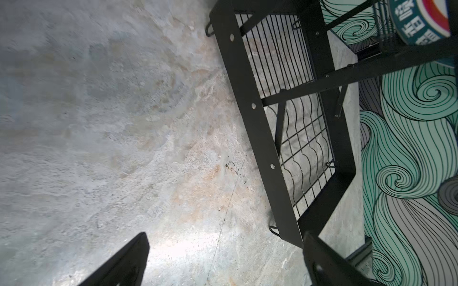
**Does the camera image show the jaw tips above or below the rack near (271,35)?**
Below

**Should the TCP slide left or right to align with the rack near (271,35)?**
Right

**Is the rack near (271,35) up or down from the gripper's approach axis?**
Up

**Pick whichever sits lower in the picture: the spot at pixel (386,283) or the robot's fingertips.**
The spot at pixel (386,283)

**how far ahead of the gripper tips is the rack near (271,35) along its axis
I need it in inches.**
14.1 inches

